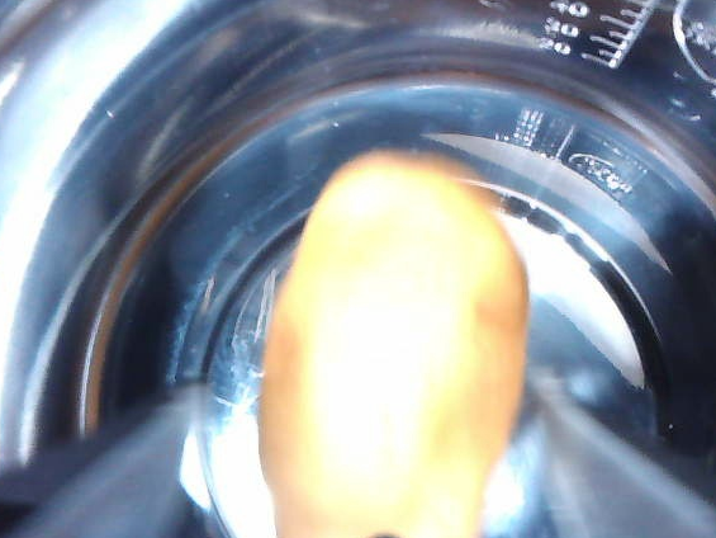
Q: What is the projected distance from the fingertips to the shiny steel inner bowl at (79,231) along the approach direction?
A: 0.014 m.
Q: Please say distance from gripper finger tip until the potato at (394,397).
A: 0.047 m.
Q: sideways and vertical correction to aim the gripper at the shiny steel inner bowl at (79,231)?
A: Left: 0.070 m and up: 0.034 m.
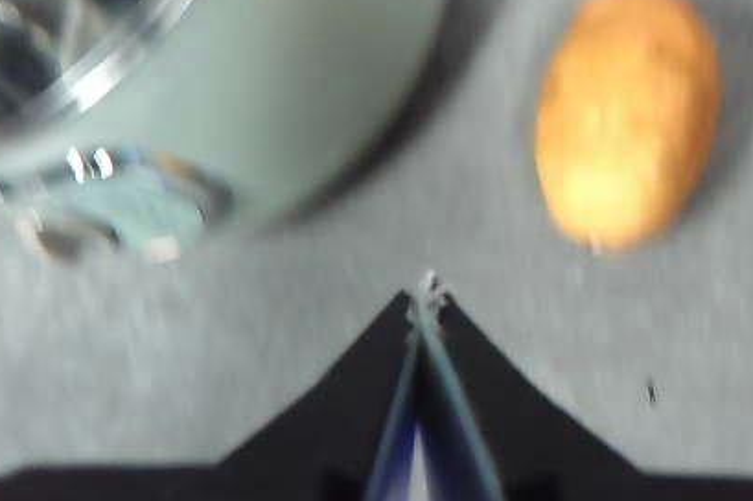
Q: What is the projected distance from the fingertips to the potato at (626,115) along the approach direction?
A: 0.132 m.
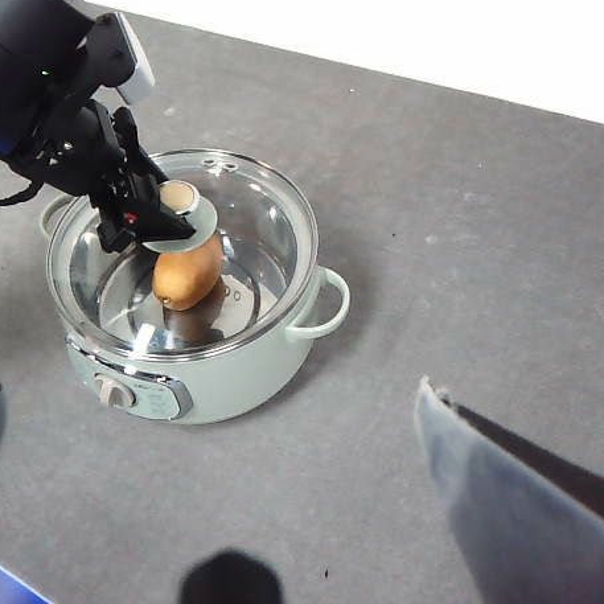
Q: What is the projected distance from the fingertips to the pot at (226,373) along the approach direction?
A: 0.306 m.
